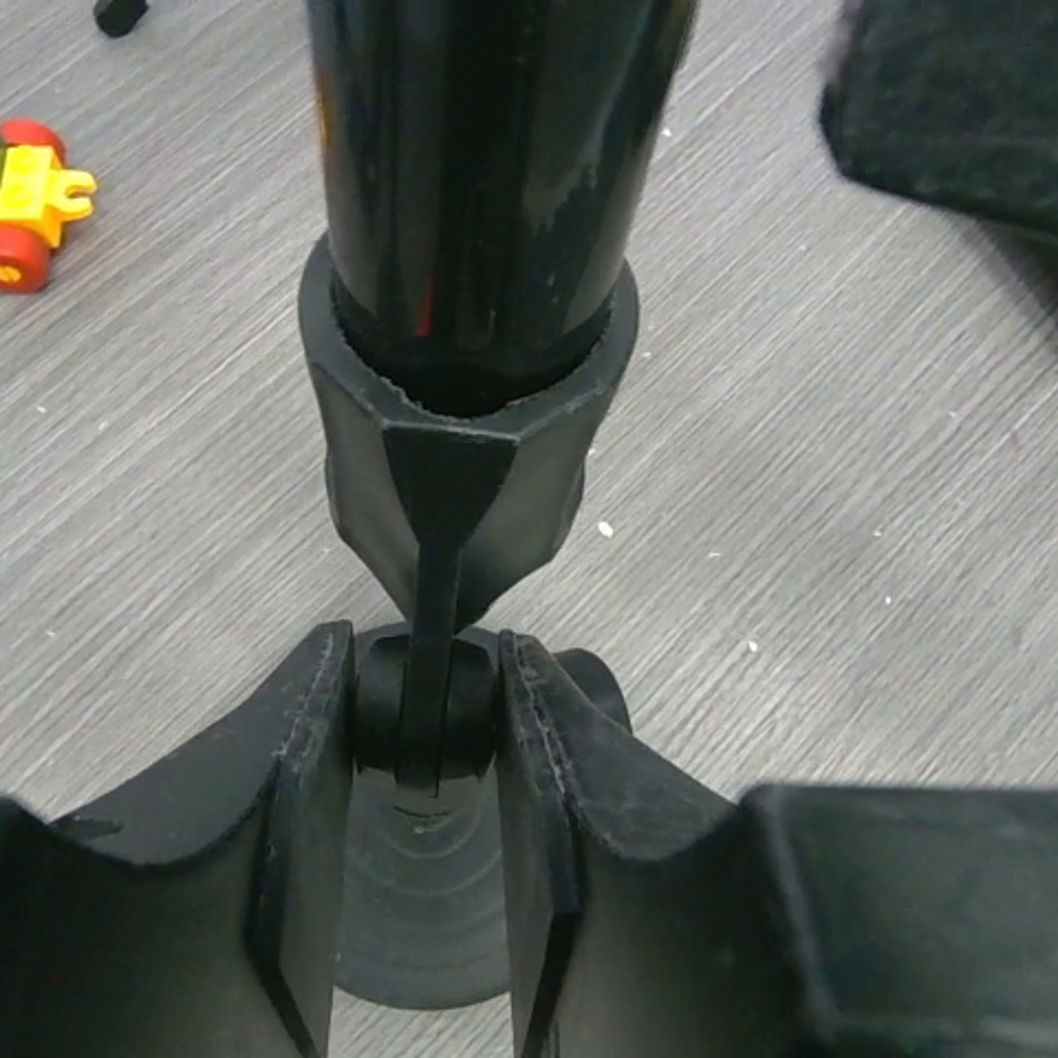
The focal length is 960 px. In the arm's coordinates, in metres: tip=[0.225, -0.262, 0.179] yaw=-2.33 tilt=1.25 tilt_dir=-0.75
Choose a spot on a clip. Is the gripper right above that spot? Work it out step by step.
Clip: pixel (472, 441)
Spot straight below the gripper: (416, 648)
Gap right in the picture ≈ 0.008 m
Gap up in the picture ≈ 0.009 m
Picture right, in the arm's axes = (cos(yaw), sin(yaw)) = (cos(-2.33), sin(-2.33)) = (-0.688, -0.725)
Picture up, in the arm's axes = (-sin(yaw), cos(yaw)) = (0.725, -0.688)
Move = gap right × picture right + gap up × picture up = 0.008 × (-0.688, -0.725) + 0.009 × (0.725, -0.688) = (0.001, -0.012) m
Goal = tip + move = (0.225, -0.262) + (0.001, -0.012) = (0.226, -0.274) m
Distance to move = √(0.001² + (-0.012)²) = 0.012 m
Lined up (within 0.02 m)? 0.012 < 0.02, so yes
